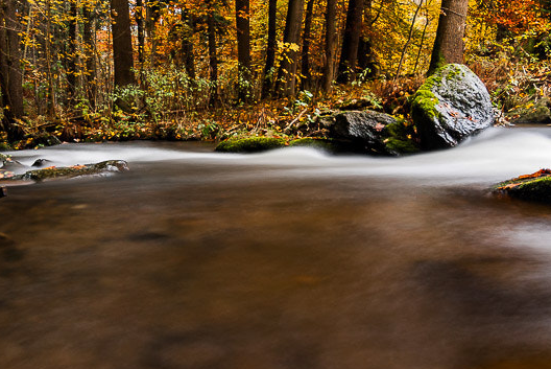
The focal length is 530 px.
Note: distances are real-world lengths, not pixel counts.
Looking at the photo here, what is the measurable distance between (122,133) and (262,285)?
10.1 metres

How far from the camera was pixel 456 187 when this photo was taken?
602cm

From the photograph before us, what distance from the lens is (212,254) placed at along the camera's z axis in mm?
3829

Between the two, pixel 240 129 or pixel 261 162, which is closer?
pixel 261 162

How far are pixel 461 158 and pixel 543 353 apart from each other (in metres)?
5.72

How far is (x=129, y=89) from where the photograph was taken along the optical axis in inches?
489

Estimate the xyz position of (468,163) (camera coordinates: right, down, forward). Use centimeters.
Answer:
(263, -26, 733)

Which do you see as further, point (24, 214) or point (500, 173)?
point (500, 173)

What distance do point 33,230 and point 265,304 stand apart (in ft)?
8.69

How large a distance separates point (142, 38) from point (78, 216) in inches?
615

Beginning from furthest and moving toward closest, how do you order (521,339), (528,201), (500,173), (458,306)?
(500,173), (528,201), (458,306), (521,339)

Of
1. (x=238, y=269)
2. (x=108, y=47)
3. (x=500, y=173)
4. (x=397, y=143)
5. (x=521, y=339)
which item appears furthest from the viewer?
(x=108, y=47)

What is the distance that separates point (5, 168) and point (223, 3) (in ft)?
31.8

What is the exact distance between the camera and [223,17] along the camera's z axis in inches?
617

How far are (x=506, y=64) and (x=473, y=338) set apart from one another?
1126 cm

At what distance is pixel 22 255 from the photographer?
12.2ft

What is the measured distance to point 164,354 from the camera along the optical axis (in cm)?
222

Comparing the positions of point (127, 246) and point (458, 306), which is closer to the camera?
point (458, 306)

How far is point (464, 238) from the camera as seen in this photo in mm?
4088

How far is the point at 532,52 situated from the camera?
13.3 m

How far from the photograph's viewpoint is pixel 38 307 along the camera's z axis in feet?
9.03

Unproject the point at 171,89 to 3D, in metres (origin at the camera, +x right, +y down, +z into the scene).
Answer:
(-2.59, -2.30, 13.36)

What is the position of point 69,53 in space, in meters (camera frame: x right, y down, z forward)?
(-7.14, -4.42, 18.69)
